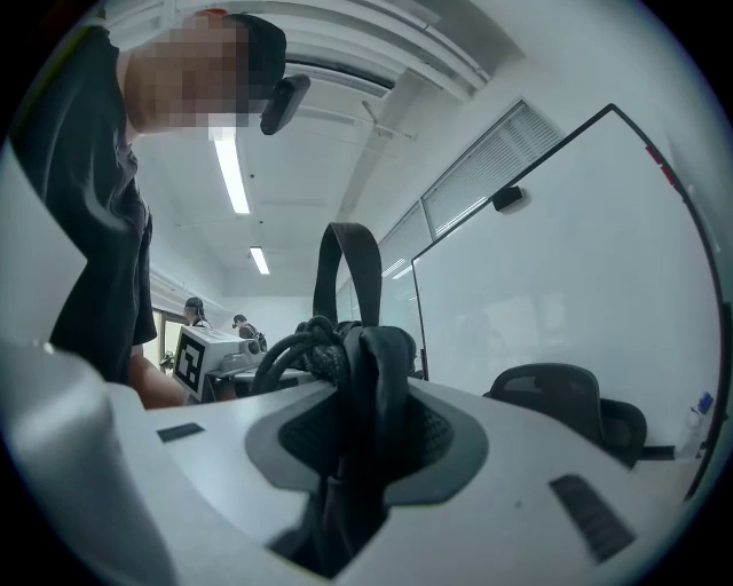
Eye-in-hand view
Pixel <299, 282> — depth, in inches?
183 inches

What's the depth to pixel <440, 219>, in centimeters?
135 centimeters

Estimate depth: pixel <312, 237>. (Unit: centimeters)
367 centimeters

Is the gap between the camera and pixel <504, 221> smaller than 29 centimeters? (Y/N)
N

